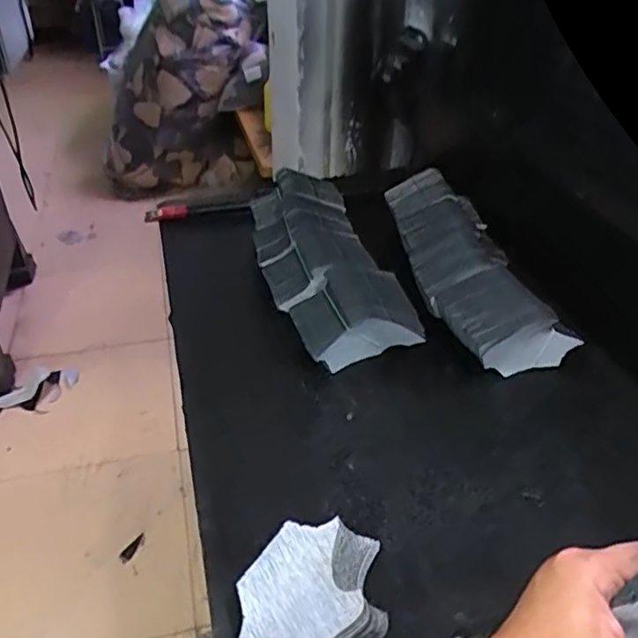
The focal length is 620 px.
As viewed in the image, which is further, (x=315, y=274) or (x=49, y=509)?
(x=49, y=509)

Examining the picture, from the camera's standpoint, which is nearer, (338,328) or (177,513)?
(338,328)

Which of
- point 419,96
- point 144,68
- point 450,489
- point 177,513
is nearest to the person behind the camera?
point 450,489

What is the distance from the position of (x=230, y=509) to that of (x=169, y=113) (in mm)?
2115

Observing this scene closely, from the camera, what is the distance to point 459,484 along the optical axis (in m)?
0.663

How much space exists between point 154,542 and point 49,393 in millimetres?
641

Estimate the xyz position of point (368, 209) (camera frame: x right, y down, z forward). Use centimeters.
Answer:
(10.8, -23.8, 135.4)

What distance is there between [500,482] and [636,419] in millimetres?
174

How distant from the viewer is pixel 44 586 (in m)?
1.373

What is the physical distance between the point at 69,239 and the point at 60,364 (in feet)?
3.045

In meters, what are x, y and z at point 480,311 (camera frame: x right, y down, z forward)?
(0.202, -0.009, 0.778)

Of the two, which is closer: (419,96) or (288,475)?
(288,475)

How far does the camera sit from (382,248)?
4.660ft

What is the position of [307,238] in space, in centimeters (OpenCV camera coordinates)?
(-1.6, -11.9, 92.4)

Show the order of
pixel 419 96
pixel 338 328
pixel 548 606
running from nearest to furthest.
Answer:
pixel 548 606 < pixel 338 328 < pixel 419 96

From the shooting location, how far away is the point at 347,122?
1477mm

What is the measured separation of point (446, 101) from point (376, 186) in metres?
0.231

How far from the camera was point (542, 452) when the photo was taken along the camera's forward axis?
2.287 ft

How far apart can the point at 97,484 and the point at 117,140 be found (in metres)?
1.495

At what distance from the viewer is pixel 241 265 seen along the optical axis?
3.279ft

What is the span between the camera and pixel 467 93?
115.3 cm

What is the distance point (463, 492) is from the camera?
0.656 metres

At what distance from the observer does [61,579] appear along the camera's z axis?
1382mm
